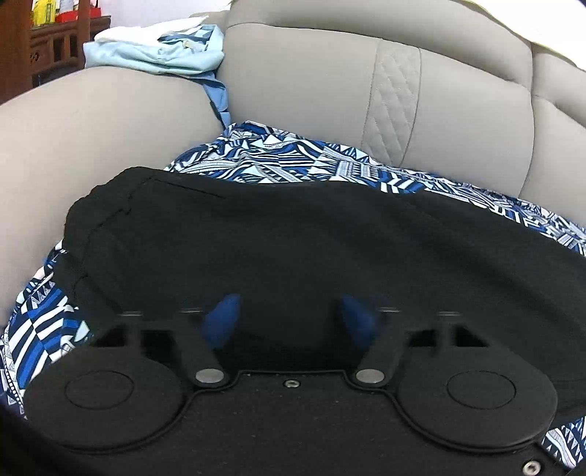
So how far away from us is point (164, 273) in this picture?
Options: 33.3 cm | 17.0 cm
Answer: 17.0 cm
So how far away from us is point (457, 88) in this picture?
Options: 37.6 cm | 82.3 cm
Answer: 37.6 cm
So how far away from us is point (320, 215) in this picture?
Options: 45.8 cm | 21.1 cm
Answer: 21.1 cm
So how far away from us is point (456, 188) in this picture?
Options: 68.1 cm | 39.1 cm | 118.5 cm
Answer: 39.1 cm
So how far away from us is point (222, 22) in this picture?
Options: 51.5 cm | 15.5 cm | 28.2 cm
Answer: 51.5 cm
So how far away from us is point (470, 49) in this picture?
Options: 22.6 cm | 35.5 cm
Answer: 35.5 cm
